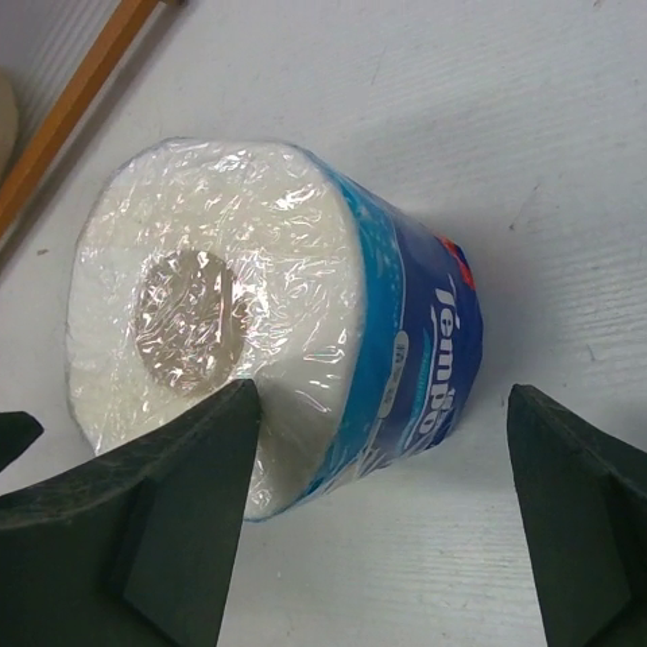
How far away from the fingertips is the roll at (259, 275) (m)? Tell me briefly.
0.043 m from the fingertips.
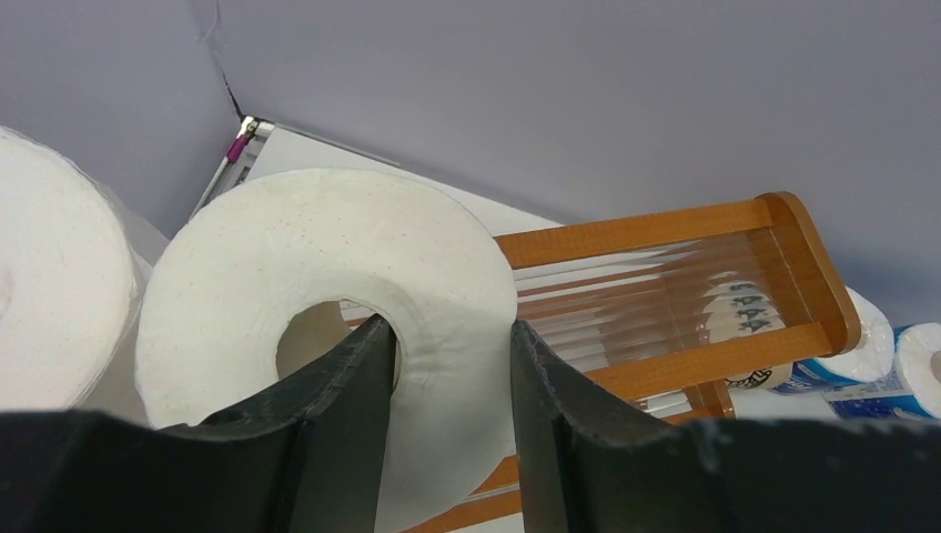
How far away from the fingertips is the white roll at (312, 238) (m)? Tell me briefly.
0.049 m from the fingertips.
